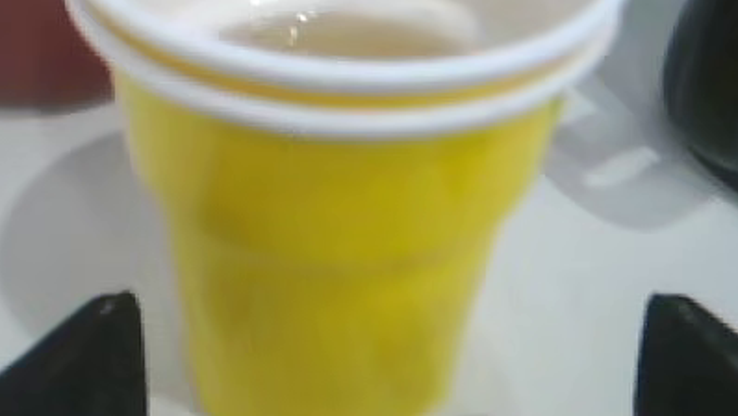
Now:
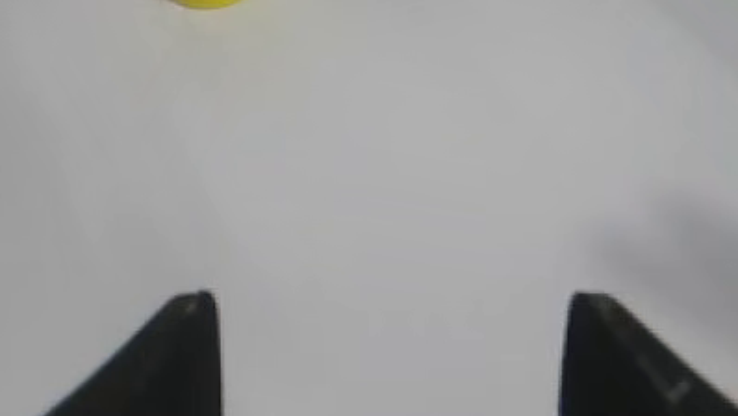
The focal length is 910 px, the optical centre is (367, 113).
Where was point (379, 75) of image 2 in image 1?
out of view
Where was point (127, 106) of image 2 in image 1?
out of view
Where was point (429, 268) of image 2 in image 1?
out of view
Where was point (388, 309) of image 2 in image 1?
out of view
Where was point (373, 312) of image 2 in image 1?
out of view
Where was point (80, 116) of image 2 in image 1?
out of view
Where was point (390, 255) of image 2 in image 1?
out of view
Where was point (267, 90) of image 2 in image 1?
out of view
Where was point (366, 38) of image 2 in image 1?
out of view
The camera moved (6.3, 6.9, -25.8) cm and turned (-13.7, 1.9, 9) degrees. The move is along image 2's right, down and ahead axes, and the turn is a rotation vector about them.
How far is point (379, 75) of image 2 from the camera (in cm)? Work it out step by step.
Match in image 1: out of view, so can't triangulate
Estimated depth ≈ 38.0 cm
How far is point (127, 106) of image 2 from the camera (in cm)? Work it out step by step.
Match in image 1: out of view, so can't triangulate
Estimated depth ≈ 37.4 cm
